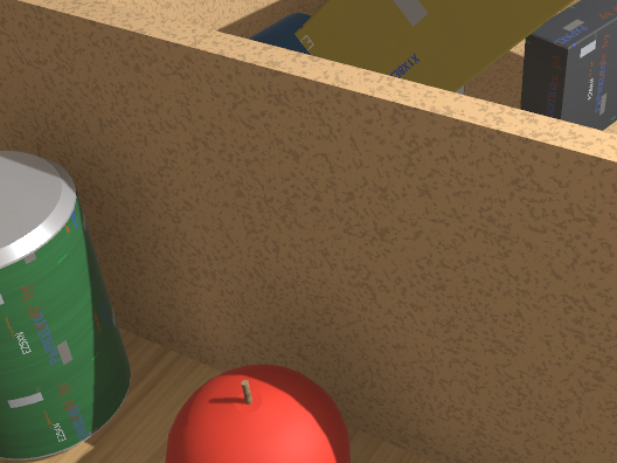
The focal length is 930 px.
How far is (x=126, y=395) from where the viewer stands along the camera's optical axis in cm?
42.4

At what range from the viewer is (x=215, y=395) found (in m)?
0.34

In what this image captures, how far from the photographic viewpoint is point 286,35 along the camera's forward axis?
1.766ft

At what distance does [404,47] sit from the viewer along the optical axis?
0.36 m

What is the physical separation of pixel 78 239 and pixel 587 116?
0.981 feet

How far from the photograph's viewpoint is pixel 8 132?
40.6cm

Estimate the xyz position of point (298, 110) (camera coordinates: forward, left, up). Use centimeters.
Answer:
(30.3, 0.3, 3.9)

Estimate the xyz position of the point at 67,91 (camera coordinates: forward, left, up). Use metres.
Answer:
(0.366, 0.092, 0.053)

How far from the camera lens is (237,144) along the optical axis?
0.33m

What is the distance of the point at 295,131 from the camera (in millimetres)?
309

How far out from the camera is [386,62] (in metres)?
0.37

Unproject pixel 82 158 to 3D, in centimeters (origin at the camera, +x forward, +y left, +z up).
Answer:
(38.7, 9.1, 3.0)

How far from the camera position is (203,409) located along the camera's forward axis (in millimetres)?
337
